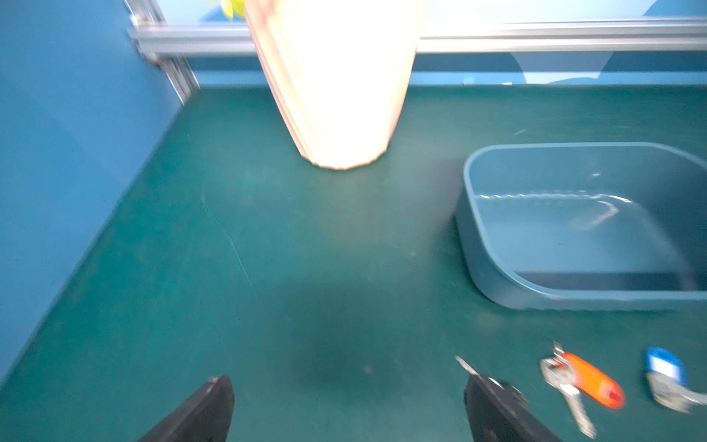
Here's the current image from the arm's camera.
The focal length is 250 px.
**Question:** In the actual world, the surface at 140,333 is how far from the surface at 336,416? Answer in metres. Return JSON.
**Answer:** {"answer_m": 0.205}

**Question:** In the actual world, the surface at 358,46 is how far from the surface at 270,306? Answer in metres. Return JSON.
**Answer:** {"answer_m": 0.242}

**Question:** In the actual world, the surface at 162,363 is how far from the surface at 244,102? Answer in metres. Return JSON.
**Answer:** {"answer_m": 0.392}

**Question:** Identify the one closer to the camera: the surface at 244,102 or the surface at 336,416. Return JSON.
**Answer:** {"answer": "surface at 336,416"}

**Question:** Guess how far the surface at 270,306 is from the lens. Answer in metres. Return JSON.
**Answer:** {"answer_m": 0.249}

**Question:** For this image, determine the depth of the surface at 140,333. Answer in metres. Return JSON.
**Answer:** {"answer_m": 0.243}

